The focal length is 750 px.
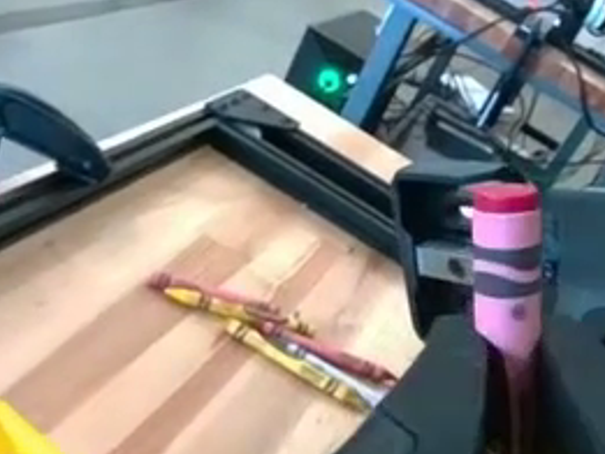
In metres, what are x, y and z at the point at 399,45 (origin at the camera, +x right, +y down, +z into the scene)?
(0.210, -0.388, 1.591)

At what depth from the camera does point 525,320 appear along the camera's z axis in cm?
9.1

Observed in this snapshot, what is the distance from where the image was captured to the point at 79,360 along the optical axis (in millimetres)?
396

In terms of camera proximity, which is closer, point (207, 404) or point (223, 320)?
point (207, 404)

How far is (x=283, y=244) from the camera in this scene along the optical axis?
1.794 feet

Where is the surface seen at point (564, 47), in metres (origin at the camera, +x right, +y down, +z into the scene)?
(0.546, -0.377, 1.502)

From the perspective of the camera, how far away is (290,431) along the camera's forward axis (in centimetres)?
40.8

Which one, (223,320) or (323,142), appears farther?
(323,142)

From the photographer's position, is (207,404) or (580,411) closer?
(580,411)

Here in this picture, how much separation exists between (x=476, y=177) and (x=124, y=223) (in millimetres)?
341

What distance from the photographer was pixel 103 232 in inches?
19.00

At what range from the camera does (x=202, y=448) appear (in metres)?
0.38

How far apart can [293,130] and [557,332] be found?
56.7 cm

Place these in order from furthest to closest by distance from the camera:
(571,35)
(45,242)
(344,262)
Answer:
(571,35) > (344,262) > (45,242)

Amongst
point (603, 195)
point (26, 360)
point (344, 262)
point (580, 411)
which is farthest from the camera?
point (344, 262)

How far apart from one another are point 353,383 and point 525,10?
137.7 centimetres

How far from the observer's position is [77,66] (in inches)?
100.10

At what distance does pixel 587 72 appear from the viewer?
4.755 feet

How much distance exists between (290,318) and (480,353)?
39.0 centimetres

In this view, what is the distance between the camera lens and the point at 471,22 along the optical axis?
58.52 inches

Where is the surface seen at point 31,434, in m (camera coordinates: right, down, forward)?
(-0.094, 0.074, 0.286)

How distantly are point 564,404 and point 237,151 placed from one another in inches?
21.53

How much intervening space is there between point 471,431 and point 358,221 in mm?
523
